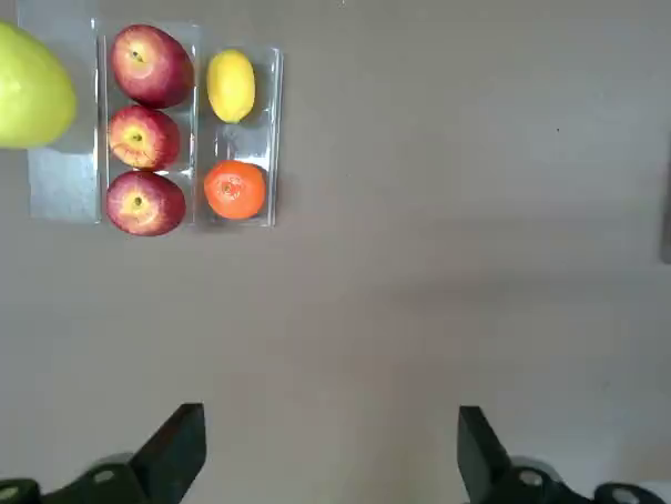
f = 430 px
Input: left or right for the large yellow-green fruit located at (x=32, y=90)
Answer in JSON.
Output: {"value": "left"}
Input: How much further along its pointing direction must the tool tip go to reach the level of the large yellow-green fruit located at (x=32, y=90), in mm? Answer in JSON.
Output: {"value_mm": 252}
